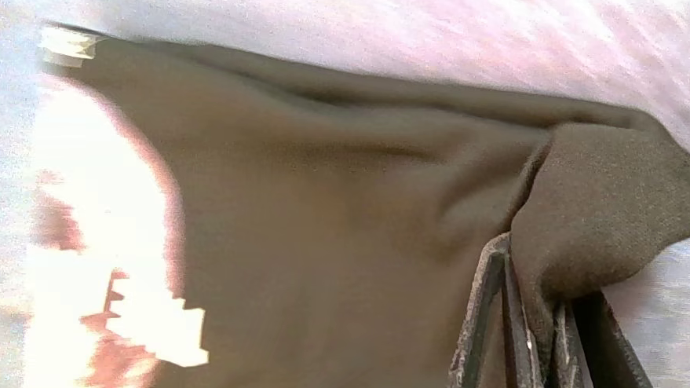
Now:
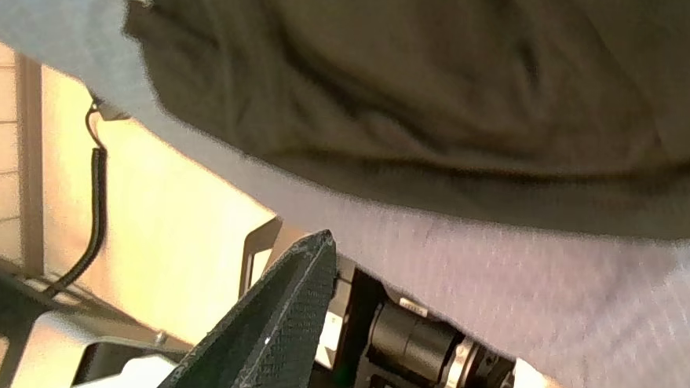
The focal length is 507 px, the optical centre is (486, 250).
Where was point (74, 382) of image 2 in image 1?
out of view
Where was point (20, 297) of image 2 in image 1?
out of view
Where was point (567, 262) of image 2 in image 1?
out of view
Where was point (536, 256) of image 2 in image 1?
out of view
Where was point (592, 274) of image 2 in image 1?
out of view
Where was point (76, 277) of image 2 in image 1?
out of view
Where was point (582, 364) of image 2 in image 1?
out of view
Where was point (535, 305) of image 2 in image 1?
out of view
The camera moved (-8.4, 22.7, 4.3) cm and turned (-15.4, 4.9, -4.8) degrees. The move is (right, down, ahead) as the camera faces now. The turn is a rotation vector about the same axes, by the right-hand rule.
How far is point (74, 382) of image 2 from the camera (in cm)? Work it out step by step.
Match in image 1: out of view, so can't triangulate
Depth ≈ 36.8 cm
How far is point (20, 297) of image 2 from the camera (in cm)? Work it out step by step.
Match in image 1: out of view, so can't triangulate
Depth ≈ 39.6 cm
